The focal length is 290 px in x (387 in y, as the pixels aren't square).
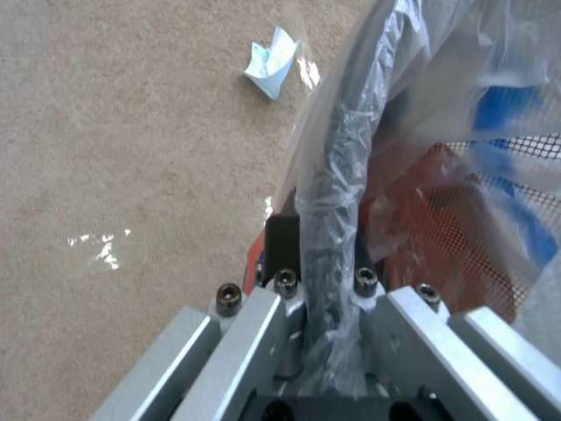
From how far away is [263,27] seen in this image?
582mm

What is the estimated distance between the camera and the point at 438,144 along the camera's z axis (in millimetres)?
193

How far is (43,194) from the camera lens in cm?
38.1

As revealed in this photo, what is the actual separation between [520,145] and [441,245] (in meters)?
0.07

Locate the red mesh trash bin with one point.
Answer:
(444,233)

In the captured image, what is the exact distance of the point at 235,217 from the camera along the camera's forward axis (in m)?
0.46

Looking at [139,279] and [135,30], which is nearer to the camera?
[139,279]

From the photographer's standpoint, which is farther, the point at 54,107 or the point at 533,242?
the point at 54,107

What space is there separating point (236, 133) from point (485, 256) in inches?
15.48

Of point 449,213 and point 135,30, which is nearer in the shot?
point 449,213

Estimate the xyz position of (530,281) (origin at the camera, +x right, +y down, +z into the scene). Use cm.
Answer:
(16.1, 3.5, 18.3)

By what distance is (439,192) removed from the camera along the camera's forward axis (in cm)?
20.9

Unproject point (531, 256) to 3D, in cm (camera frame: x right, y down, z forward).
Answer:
(15.8, 2.2, 18.0)

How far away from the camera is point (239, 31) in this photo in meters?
0.56

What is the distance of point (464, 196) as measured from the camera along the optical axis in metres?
0.20

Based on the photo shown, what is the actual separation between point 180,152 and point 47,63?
216 millimetres

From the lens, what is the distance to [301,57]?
1.954 feet

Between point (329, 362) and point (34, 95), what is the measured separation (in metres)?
0.52
